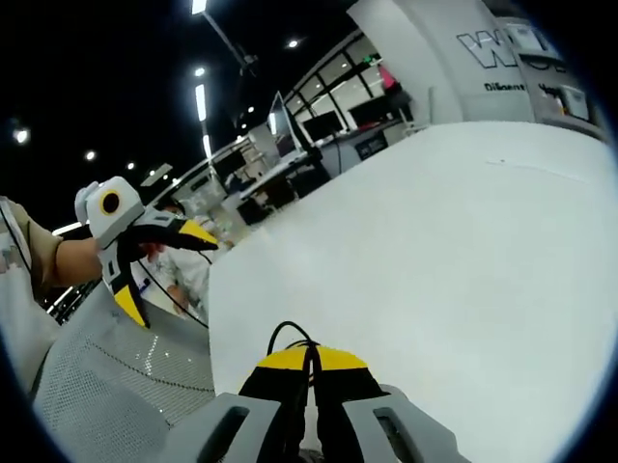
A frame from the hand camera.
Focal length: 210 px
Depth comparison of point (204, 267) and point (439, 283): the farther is point (204, 267).
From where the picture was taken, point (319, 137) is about 2164 mm away.
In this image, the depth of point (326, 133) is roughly 2168 mm.
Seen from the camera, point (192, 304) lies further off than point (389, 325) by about 862 mm.
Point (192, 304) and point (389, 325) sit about 1183 mm from each other.
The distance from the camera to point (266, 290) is 283 mm.
